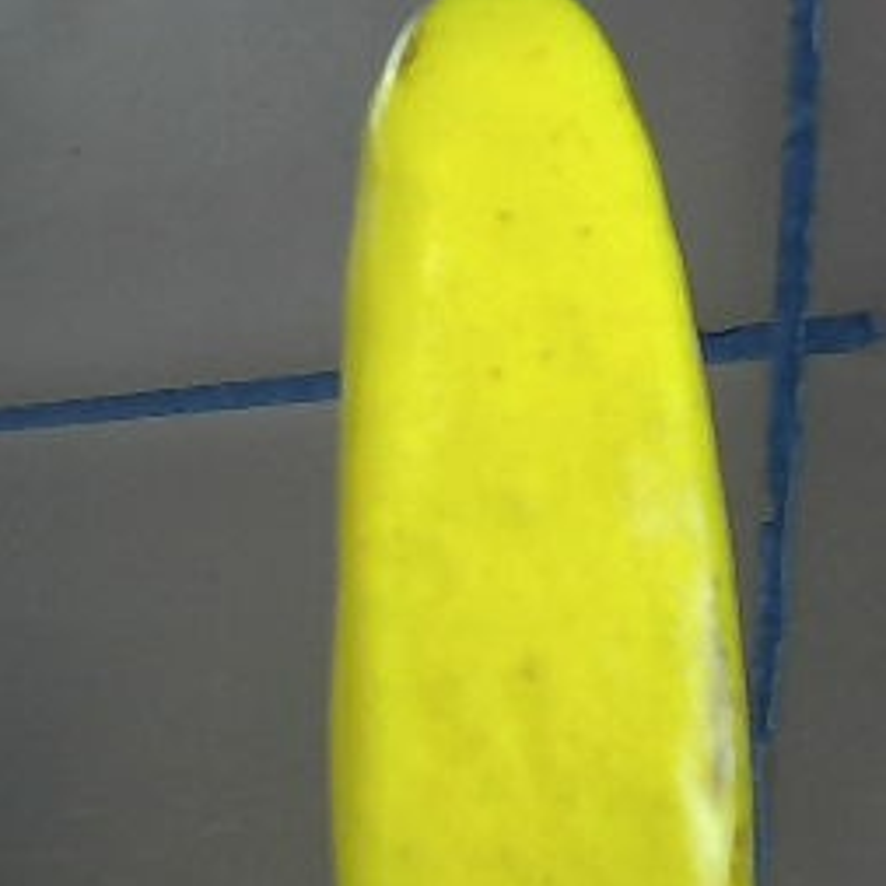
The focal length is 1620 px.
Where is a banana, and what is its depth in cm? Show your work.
Position in the image: (541, 684)
Edge pixels: (336, 662), (738, 651)
Size in pixels = sqrt((738 - 336)**2 + (662 - 651)**2) = 402 px
Physical size ~ 2.9 cm
Depth = focal length * physical size / size in pixels = 1620 * 2.9 / 402 = 11.7 cm
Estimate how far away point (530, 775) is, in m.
0.111
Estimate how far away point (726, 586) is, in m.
0.118
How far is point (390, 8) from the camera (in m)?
0.547
